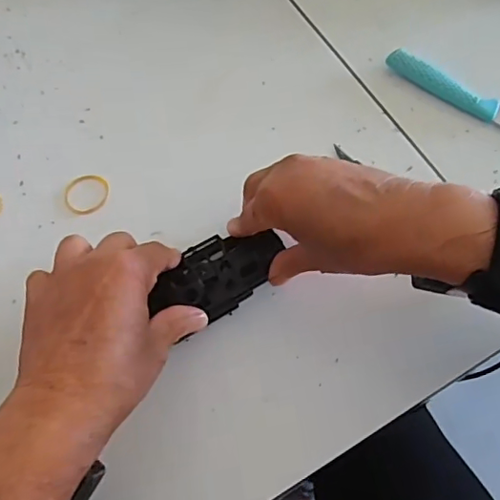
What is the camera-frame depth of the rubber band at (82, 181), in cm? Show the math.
Edges: (64, 194), (109, 194)
Actual size across the view: about 3.3 cm
Apparent size = 109 - 64 = 45 px
Focal length: about 560 px
Distance = focal length * actual size / apparent size = 560 * 3.3 / 45 = 41.1 cm
